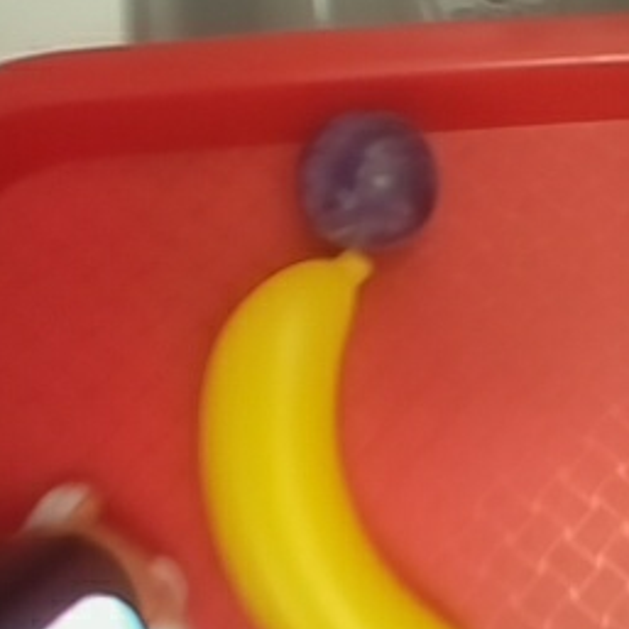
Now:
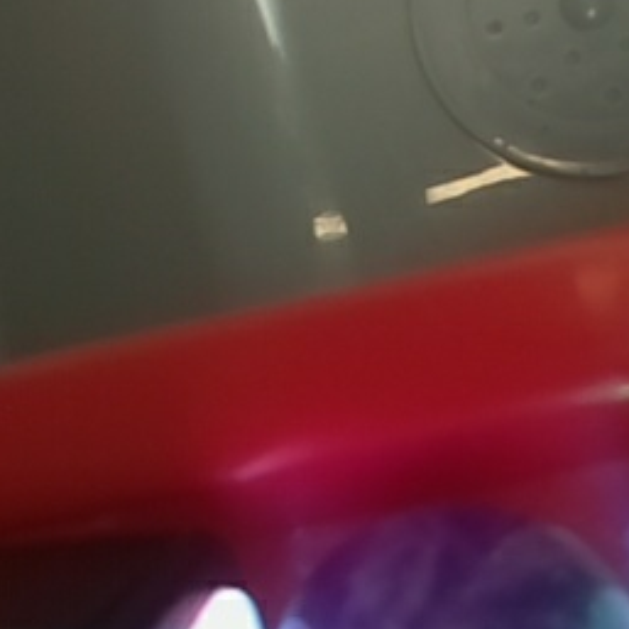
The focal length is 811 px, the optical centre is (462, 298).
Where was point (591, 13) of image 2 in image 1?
out of view
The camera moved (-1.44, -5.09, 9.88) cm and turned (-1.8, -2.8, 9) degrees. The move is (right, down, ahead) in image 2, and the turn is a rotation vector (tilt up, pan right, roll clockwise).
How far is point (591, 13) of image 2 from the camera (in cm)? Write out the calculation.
Same point in image 1: out of view, so can't triangulate
Depth by eye ≈ 13.3 cm
